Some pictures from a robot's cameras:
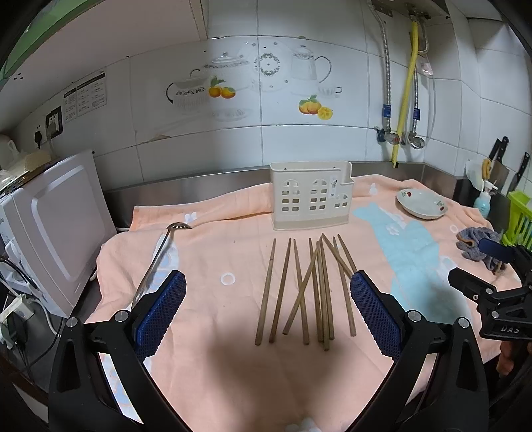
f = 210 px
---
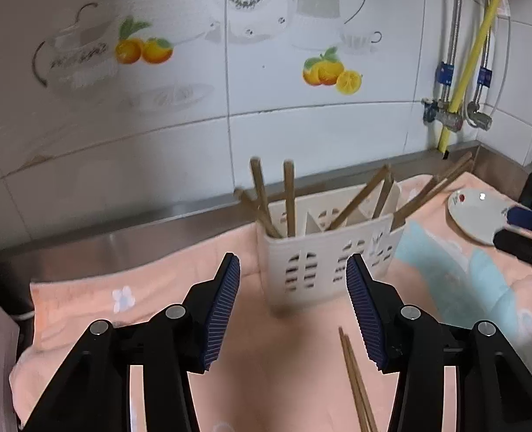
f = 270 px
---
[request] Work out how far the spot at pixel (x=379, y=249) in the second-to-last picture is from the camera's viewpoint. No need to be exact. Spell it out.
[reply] thirty-nine centimetres
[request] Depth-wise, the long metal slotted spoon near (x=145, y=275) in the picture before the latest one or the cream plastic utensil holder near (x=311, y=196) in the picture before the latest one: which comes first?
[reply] the long metal slotted spoon
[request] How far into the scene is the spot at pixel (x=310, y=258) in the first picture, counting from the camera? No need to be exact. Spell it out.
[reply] thirty-eight centimetres
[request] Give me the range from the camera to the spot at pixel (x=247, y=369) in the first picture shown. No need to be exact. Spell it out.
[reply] twenty centimetres
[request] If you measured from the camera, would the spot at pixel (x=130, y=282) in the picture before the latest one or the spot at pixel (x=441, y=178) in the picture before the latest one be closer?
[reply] the spot at pixel (x=130, y=282) in the picture before the latest one
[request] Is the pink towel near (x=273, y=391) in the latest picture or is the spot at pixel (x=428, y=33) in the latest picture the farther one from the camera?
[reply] the spot at pixel (x=428, y=33) in the latest picture
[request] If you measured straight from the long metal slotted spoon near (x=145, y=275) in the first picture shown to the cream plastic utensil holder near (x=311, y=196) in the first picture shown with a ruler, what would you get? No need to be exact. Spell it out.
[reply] thirty-seven centimetres
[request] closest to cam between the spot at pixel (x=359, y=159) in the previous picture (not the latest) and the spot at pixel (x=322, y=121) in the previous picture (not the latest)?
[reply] the spot at pixel (x=322, y=121) in the previous picture (not the latest)
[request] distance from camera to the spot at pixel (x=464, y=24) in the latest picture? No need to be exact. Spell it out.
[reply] thirty-two centimetres
